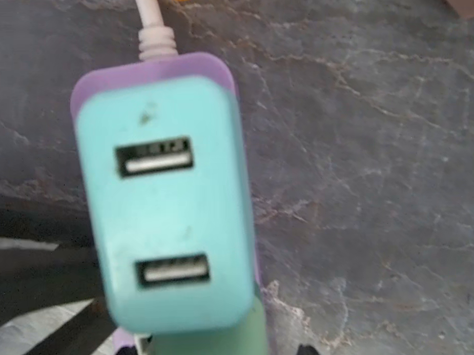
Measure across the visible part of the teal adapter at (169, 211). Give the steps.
Real size ≈ 4.0 cm
Edge pixels: (151, 82), (186, 331)
Apparent size = √((186 − 151)² + (331 − 82)²) = 251 px
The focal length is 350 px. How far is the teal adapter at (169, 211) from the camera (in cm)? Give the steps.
Distance = focal length × real size / apparent size = 350 × 4.0 / 251 = 5.6 cm
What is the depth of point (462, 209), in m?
0.125
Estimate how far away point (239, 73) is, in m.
0.126
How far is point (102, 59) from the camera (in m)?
0.130
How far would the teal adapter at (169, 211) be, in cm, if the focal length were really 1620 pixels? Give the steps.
Distance = focal length × real size / apparent size = 1620 × 4.0 / 251 = 25.8 cm
